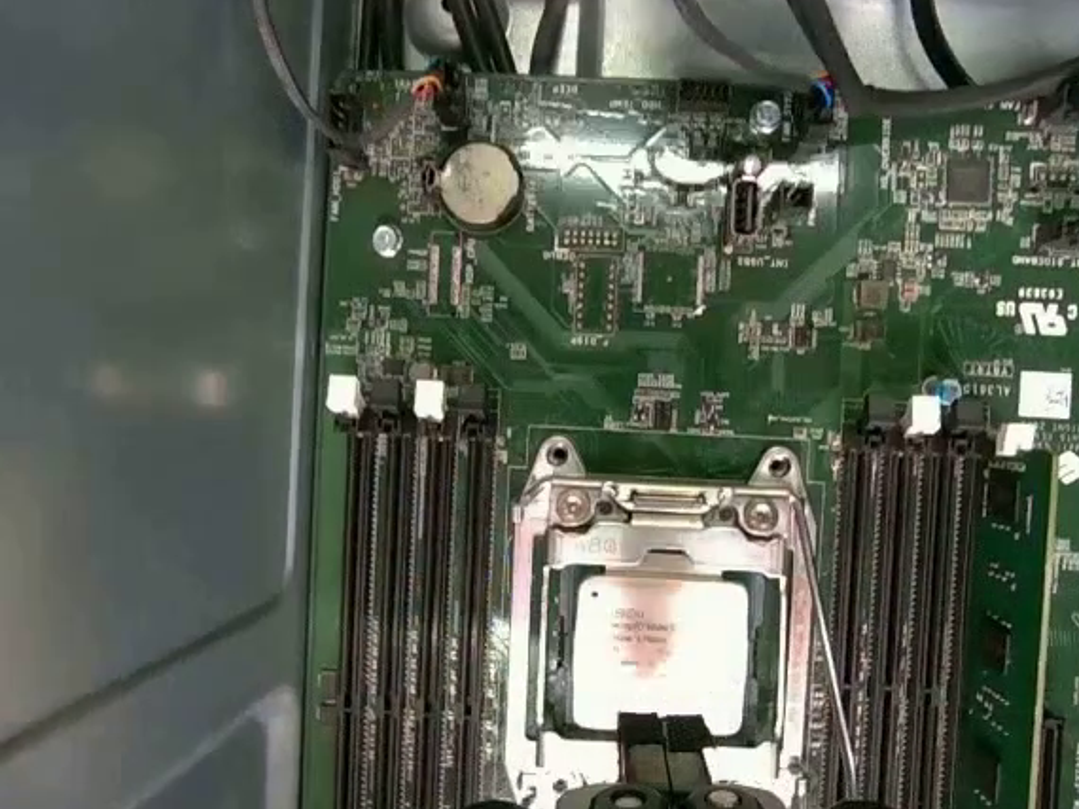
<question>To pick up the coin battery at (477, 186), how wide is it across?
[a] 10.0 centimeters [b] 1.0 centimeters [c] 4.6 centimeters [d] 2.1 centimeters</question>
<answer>d</answer>
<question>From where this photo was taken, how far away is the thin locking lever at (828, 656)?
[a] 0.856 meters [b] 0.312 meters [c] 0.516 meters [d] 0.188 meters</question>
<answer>d</answer>
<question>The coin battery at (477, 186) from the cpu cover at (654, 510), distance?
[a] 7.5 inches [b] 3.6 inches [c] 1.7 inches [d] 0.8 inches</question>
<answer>b</answer>
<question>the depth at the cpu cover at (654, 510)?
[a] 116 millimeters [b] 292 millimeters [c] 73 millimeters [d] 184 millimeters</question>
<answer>d</answer>
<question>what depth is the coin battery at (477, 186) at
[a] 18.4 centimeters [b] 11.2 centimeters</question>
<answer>a</answer>
